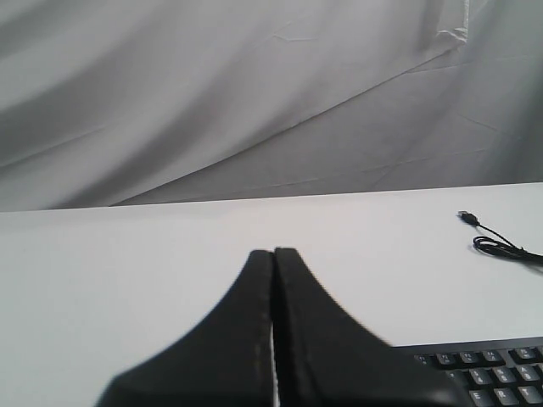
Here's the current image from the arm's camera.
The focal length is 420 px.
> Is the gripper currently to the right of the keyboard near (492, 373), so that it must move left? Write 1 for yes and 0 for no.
0
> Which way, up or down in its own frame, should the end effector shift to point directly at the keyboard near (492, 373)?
Down.
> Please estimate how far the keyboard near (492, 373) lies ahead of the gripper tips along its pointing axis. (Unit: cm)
Approx. 7.3 cm.
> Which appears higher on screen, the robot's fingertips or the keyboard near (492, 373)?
The robot's fingertips.
